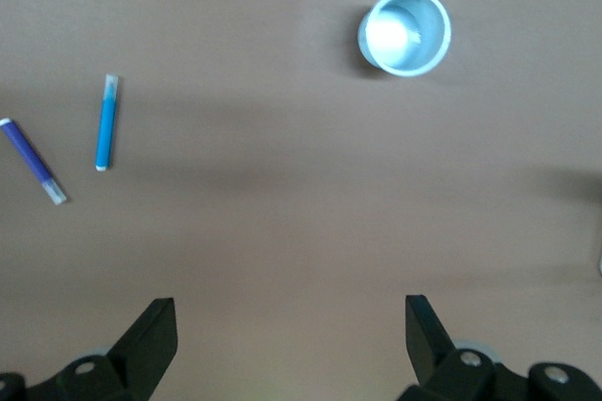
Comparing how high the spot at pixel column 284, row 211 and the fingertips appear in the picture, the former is higher.
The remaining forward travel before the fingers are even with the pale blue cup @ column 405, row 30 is 14.2 in.
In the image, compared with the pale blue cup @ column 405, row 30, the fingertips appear lower.
